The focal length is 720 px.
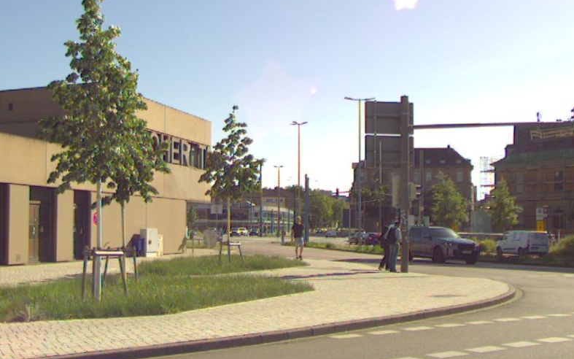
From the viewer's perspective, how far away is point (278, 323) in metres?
9.98

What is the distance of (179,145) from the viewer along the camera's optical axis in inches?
1539

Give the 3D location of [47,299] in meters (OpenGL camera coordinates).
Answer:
(-4.13, -1.98, -11.88)

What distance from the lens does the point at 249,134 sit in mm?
26976

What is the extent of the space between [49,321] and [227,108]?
17475 millimetres

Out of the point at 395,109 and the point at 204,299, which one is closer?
the point at 204,299

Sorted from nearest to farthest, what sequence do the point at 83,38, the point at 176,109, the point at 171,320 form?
1. the point at 171,320
2. the point at 83,38
3. the point at 176,109

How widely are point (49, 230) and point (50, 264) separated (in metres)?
4.43

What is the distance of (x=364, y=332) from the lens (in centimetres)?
1007

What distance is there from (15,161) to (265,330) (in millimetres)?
18351

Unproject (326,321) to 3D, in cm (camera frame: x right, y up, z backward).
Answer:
(54, -199, -1062)

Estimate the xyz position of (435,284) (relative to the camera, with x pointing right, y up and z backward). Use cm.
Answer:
(342, -239, -1754)

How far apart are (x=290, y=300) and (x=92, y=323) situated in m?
4.52

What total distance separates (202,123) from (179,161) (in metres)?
3.99

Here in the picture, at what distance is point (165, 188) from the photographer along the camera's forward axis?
122 feet

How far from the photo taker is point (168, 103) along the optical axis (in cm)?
3775

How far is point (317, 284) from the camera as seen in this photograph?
17832 mm

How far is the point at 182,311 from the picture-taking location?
449 inches

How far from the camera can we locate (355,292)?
15.4m

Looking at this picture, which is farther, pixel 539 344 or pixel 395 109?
pixel 395 109

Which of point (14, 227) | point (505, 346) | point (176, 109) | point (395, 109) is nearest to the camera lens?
point (505, 346)

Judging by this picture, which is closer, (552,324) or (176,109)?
(552,324)

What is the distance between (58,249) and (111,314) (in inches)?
699
